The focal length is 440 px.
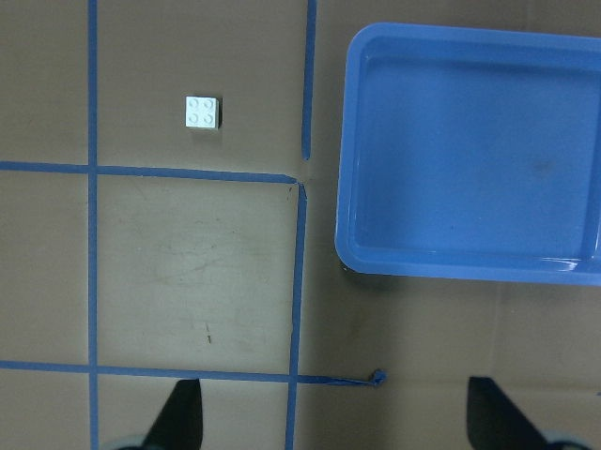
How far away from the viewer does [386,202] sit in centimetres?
50.4

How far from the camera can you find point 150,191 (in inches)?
19.71

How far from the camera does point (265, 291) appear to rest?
1.691ft

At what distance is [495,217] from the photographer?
507 mm

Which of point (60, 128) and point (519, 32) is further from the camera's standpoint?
point (60, 128)

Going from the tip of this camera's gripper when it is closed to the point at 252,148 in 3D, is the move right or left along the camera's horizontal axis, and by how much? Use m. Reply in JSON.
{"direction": "left", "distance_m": 0.070}

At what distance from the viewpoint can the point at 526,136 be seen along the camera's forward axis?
0.497m

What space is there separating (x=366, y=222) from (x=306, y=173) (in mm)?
90

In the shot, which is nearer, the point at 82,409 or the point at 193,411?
the point at 193,411

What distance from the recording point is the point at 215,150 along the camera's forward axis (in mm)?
496

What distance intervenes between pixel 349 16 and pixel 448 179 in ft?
0.700

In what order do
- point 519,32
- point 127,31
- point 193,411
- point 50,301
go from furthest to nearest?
point 50,301 > point 127,31 > point 519,32 > point 193,411

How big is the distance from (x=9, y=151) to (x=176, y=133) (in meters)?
0.190

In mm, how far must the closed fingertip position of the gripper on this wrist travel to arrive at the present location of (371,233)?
358

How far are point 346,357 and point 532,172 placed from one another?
308 mm

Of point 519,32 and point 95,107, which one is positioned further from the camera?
point 95,107

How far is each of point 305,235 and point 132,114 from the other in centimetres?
23.9

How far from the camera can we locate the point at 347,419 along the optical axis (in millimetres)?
535

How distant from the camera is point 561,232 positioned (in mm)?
510

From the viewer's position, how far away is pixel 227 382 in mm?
528

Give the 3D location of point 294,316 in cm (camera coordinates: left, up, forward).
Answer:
(1.0, -10.7, 52.0)

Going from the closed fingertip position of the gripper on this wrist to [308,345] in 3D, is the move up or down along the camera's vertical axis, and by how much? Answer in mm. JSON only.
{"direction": "down", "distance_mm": 86}

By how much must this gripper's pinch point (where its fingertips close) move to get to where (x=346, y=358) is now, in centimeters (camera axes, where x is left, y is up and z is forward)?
(-4.0, -10.2, 36.6)

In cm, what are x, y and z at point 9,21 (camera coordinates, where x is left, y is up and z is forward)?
(32.3, 22.7, 47.7)

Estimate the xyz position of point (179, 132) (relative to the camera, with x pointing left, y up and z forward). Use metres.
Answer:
(0.140, 0.107, 0.494)

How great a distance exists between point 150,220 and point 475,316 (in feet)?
1.313

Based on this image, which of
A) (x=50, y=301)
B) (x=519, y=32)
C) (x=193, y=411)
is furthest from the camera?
(x=50, y=301)
